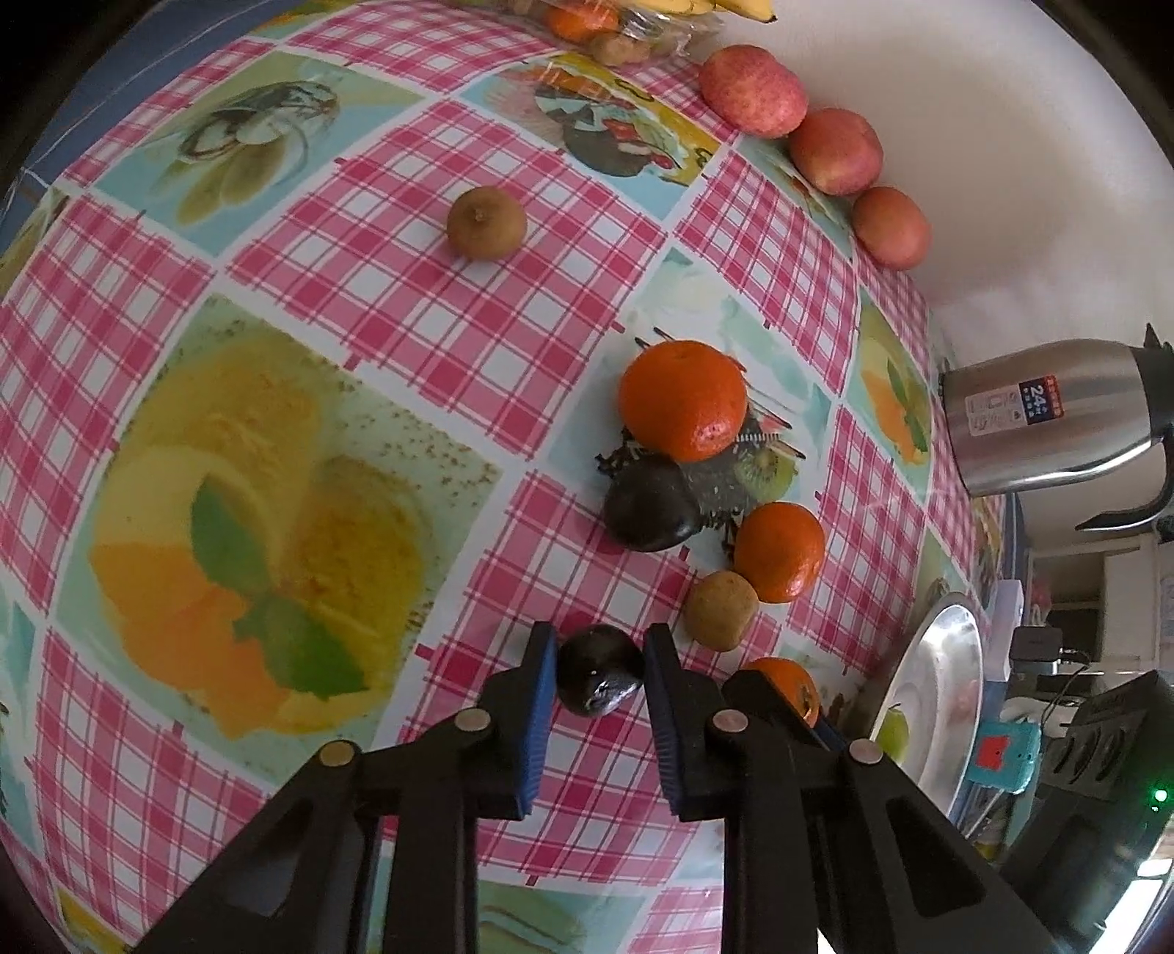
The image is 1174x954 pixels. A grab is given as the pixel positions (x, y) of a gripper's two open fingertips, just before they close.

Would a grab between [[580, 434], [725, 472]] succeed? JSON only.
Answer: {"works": true}

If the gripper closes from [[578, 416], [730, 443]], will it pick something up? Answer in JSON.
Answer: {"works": true}

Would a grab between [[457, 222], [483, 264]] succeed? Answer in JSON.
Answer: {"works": false, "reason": "too_narrow"}

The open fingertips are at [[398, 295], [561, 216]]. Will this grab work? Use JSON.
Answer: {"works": true}

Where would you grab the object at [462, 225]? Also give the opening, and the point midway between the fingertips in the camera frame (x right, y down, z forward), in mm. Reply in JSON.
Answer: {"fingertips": [[412, 221], [547, 262]], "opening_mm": 48, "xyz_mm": [-37, -89, 122]}

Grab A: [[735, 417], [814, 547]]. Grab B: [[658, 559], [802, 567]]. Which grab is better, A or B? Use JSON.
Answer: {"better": "B", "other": "slips"}

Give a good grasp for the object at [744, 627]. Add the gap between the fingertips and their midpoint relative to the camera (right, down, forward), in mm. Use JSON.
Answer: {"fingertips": [[715, 508], [779, 614]], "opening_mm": 52, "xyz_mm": [56, 18, 156]}

